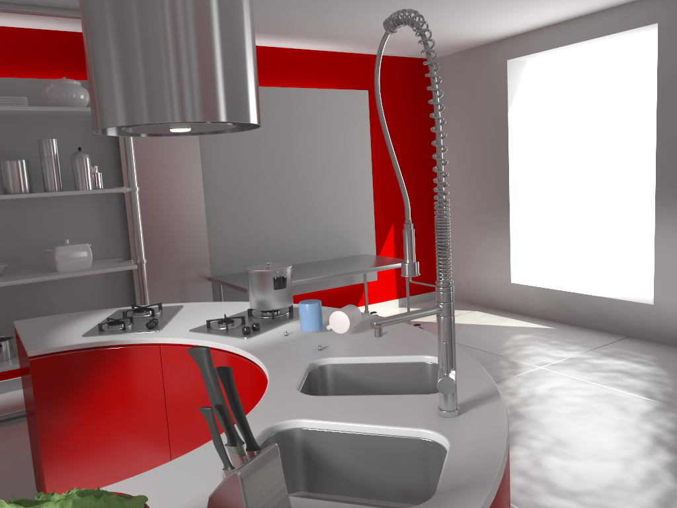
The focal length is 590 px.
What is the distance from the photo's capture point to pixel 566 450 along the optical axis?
295cm

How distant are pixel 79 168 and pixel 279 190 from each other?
1.76m

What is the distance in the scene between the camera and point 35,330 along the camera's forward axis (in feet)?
7.87

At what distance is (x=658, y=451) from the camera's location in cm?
289

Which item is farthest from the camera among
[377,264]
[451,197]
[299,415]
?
[451,197]

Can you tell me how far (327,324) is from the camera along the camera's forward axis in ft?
7.30

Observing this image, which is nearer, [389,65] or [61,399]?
[61,399]

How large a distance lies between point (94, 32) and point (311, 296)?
12.6 ft

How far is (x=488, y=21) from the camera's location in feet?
15.6

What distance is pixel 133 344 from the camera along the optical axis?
2.20m

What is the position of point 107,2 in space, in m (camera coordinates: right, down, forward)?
(-0.79, -0.85, 1.99)

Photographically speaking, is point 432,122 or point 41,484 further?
point 432,122

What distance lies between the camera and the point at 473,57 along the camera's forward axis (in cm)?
578

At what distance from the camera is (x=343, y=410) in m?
1.41

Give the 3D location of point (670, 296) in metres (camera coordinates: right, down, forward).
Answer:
(2.51, 0.32, 4.44)

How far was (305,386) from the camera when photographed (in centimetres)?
170

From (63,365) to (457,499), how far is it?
167 cm

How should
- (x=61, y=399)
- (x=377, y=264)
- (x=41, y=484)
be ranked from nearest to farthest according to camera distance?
1. (x=61, y=399)
2. (x=41, y=484)
3. (x=377, y=264)

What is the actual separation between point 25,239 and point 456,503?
3871mm

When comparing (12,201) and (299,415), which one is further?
(12,201)

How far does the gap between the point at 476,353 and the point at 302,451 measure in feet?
11.2

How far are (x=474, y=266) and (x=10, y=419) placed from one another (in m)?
4.34

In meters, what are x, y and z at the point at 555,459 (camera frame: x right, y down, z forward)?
(1.06, 1.01, 2.87)
